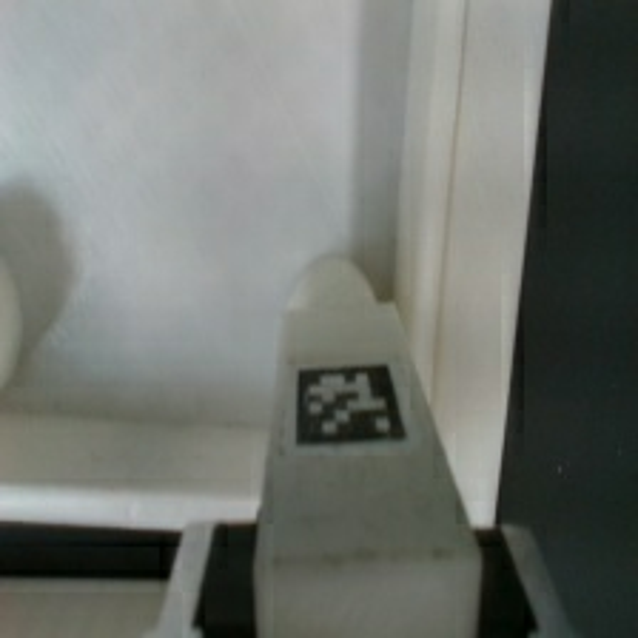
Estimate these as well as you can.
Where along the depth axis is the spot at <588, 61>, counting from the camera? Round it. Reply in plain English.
The distance between the camera and the spot at <588, 61> comes out to 14 cm.
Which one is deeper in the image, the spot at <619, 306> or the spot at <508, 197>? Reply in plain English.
As for the spot at <508, 197> and the spot at <619, 306>, the farther away is the spot at <619, 306>.
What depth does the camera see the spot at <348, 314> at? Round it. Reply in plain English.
As far as I can tell, the spot at <348, 314> is 11 cm from the camera.
